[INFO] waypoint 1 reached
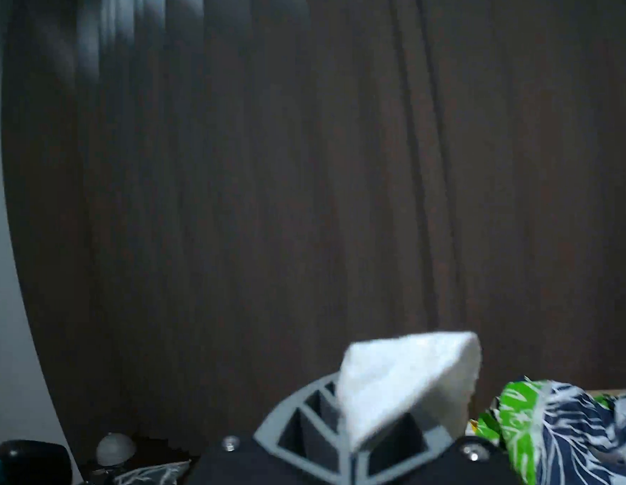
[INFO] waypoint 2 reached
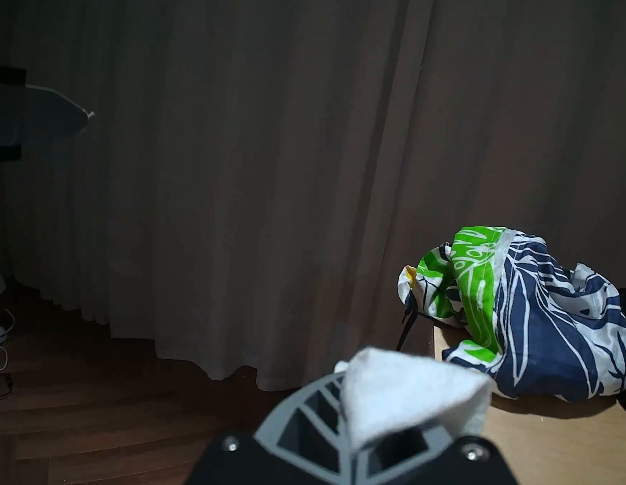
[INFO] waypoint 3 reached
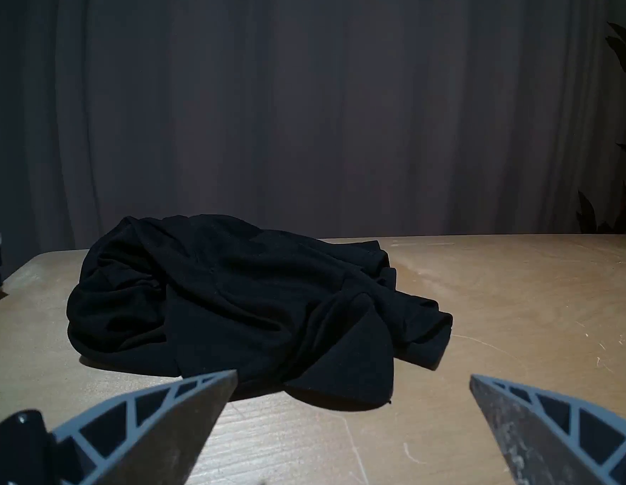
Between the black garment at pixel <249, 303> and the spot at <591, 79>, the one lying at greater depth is the spot at <591, 79>.
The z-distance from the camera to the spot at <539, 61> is 1.025m.
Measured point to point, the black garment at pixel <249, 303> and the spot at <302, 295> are 0.034m apart.
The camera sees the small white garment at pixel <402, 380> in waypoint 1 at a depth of 0.089m.
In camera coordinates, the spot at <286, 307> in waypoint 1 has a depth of 1.251m.
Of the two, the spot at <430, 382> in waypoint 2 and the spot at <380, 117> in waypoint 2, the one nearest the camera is the spot at <430, 382> in waypoint 2.
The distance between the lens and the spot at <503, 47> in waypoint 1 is 0.854m.
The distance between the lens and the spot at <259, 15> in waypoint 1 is 1.216m.
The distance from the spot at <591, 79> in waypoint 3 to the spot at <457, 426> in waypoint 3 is 1.481m.
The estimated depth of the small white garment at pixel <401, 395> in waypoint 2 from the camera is 0.085m.
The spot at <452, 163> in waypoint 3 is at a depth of 1.081m.
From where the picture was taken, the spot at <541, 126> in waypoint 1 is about 0.826m away.
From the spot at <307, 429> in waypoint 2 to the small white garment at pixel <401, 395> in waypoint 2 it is 0.026m.
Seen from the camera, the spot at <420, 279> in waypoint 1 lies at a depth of 0.994m.
